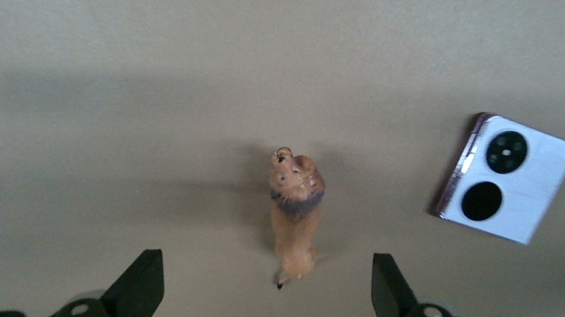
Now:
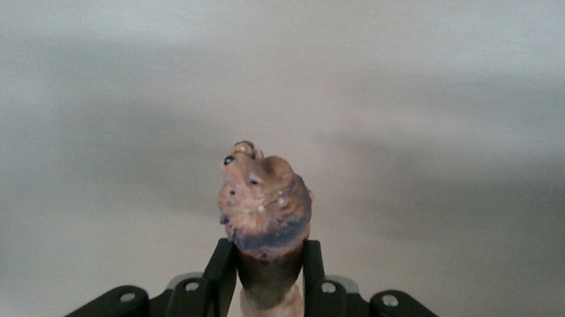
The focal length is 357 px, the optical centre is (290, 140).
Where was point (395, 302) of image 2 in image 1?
on the gripper
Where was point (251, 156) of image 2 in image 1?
moved
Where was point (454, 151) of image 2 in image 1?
[112, 65]
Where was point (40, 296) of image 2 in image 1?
out of view
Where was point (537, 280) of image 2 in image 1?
[241, 212]
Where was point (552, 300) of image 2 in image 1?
[261, 233]
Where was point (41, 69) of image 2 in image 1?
out of view
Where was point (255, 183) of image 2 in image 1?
moved
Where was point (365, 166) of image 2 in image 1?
[17, 88]
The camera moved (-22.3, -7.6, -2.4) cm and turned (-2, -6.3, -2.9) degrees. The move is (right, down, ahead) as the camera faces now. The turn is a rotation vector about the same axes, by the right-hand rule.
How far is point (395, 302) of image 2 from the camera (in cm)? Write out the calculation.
In image 1: it moves with the camera, so can't triangulate
Estimated depth ≈ 10.8 cm
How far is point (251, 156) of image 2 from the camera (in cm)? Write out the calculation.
In image 1: it moved, so can't triangulate
Estimated depth ≈ 12.9 cm
